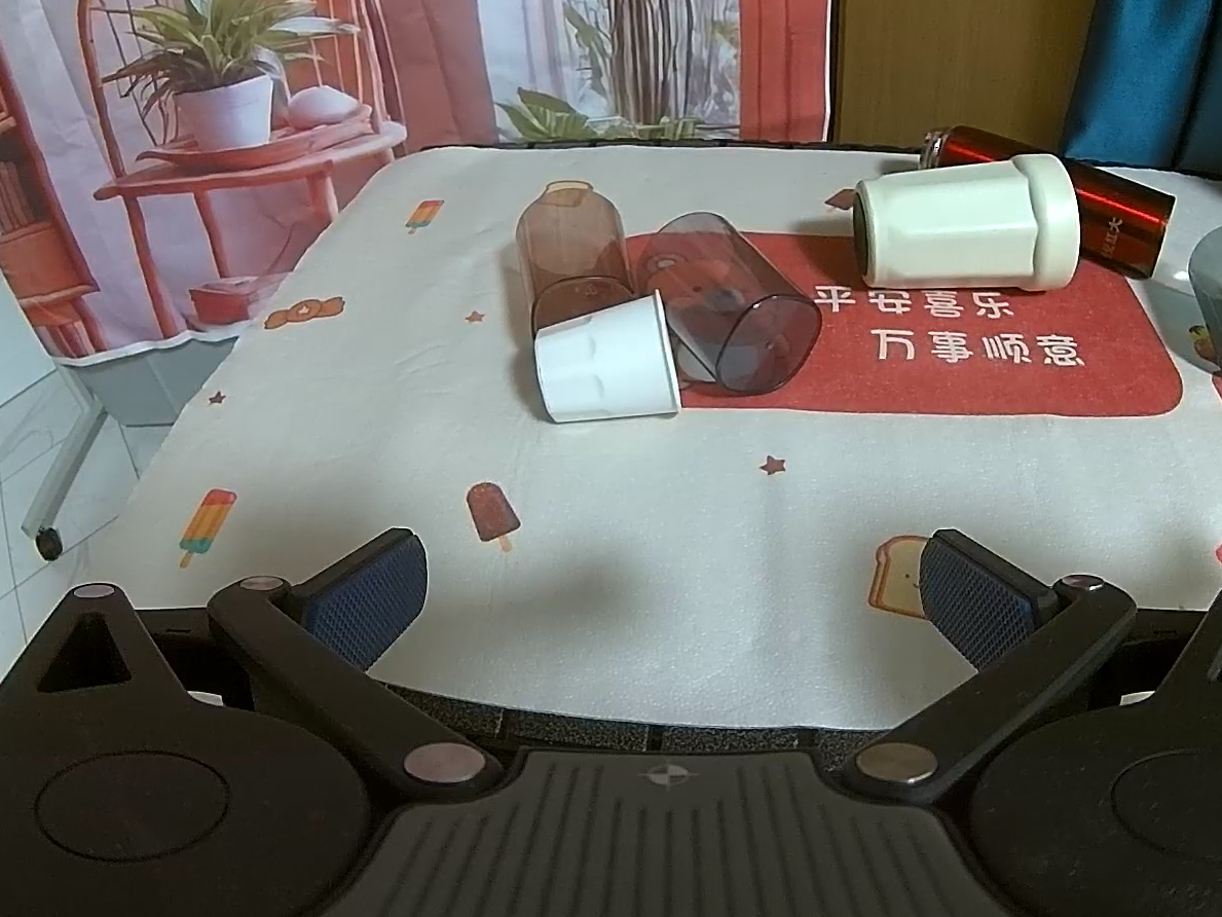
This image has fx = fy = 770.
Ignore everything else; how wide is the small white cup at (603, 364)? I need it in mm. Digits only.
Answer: 69
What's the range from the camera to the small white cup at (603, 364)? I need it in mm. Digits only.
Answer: 372
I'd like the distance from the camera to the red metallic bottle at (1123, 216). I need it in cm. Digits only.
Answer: 46.6
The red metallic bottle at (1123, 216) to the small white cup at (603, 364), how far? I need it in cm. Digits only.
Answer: 37.6
